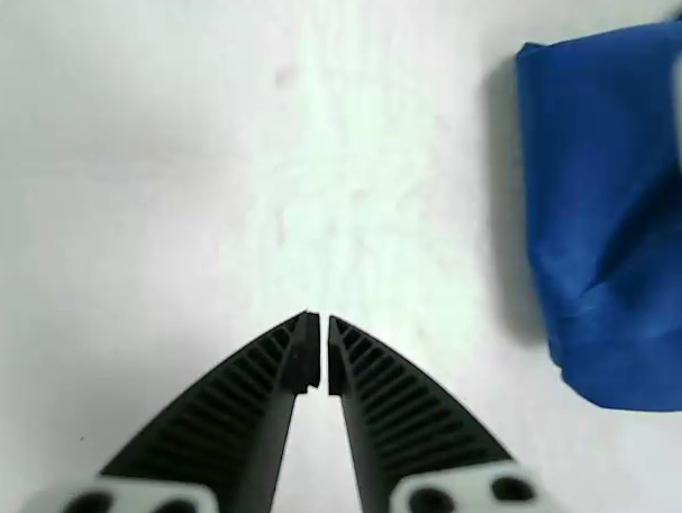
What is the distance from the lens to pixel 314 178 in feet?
0.667

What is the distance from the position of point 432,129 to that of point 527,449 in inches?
5.46

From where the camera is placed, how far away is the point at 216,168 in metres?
0.207

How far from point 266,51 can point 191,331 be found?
4.76 inches

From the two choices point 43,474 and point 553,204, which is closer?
point 553,204

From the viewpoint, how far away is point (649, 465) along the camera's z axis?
0.210m

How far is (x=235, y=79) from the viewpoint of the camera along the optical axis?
19.9cm

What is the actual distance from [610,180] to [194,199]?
158 millimetres

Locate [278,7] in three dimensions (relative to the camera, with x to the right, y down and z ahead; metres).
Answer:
(-0.024, -0.094, 0.192)

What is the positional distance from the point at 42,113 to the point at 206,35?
78 millimetres

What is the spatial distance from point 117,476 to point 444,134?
158 millimetres

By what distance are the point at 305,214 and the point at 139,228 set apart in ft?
0.235

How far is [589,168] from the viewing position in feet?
0.581

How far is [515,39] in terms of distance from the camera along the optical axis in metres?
0.184

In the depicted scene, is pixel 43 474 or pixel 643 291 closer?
pixel 643 291

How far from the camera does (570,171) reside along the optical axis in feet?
0.586

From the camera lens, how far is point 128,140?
209 millimetres

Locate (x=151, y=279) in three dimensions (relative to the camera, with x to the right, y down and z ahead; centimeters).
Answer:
(-8.2, 1.0, 22.1)

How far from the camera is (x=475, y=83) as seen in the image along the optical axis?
189mm

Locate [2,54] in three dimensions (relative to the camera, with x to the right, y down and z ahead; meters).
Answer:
(-0.139, -0.083, 0.209)
